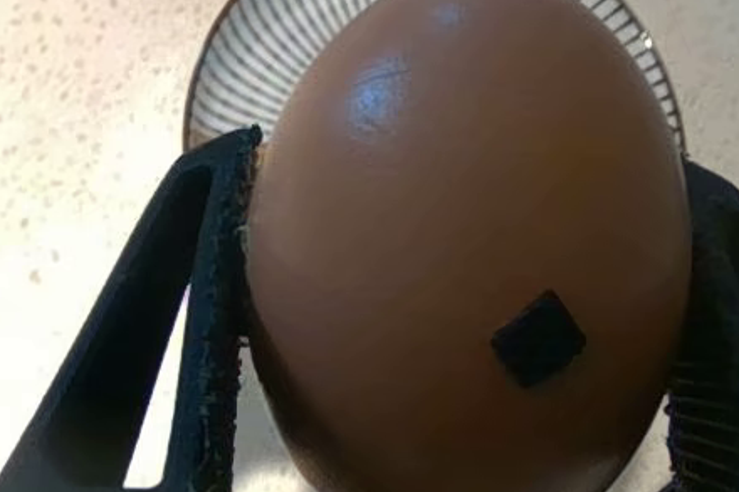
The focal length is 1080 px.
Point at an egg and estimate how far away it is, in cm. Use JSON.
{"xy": [467, 257], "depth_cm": 9.7}
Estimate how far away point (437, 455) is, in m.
0.102
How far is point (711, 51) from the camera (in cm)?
43.1
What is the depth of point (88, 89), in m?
0.369
